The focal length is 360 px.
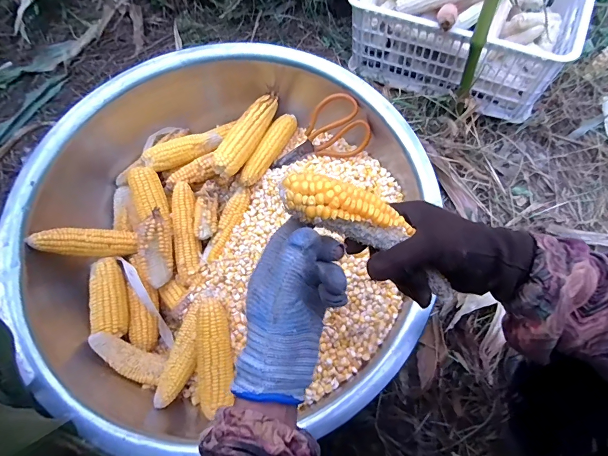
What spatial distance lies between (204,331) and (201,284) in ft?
0.328

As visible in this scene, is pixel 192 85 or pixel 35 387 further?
pixel 192 85

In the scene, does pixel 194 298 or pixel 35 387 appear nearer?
pixel 35 387

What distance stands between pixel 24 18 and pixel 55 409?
44.67 inches

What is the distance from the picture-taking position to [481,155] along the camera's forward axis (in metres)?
0.744

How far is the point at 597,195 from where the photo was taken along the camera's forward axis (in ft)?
2.353

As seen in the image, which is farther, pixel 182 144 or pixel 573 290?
pixel 182 144

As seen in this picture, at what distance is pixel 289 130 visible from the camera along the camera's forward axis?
694mm

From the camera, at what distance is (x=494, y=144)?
0.759 m

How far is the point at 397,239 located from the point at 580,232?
599 millimetres

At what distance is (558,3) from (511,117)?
0.298 meters

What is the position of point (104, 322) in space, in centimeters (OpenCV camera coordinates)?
(-30.9, 14.6, 57.4)

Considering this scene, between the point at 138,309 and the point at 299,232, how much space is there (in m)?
0.460

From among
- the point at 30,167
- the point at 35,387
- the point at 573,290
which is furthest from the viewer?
the point at 30,167

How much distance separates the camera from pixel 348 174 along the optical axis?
0.632m

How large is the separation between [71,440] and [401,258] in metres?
0.436

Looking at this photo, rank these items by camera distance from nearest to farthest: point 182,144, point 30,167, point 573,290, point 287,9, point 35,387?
point 573,290 < point 35,387 < point 30,167 < point 182,144 < point 287,9

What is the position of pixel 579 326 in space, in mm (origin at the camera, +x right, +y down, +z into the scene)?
(199, 71, 252)

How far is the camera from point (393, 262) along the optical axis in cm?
26.9

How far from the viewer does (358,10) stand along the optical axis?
710 millimetres

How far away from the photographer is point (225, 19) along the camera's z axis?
96.9 centimetres

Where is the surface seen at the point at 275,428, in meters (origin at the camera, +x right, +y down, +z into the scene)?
(-0.018, 0.133, 0.246)

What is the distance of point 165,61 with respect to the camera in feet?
2.088
